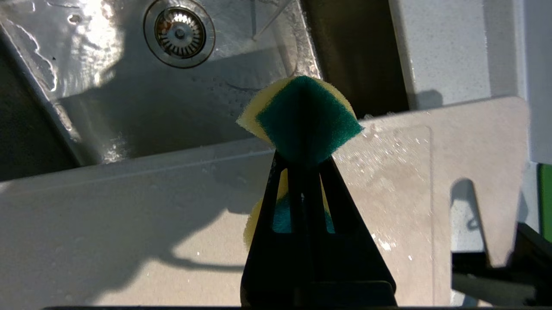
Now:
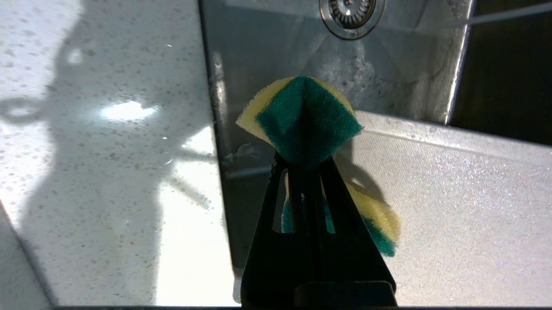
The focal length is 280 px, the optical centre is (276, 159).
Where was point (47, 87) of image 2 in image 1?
out of view
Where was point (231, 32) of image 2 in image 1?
[72, 97]
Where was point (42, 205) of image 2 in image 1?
out of view
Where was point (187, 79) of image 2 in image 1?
out of view
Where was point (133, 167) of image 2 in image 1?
out of view
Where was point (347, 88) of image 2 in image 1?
[212, 108]
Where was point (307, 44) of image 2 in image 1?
[153, 83]
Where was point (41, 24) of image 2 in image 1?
out of view
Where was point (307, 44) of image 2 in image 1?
[153, 84]
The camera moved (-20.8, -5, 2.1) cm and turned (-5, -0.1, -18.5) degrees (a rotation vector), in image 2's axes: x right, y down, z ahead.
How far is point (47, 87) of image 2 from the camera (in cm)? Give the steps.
Same point in image 1: out of view, so can't triangulate
Estimated depth ≈ 19.4 cm
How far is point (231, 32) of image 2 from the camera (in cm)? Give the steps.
Same point in image 1: (72, 97)
Lens distortion: small
Without the rotation = (72, 97) rotated by (5, 0.1, 18.5) degrees = (101, 7)
Disparity in x = 101 - 231 = -130 px
Pixels from centre = 101 - 276 = -175 px
Depth = (focal length * move right - pixels from centre * move ahead) / disparity = (280 * (-20.8) - (-175) * 2.1) / (-130) = (-5824 - (-367.5)) / (-130) = -5456.5 / (-130) = 42.0 cm
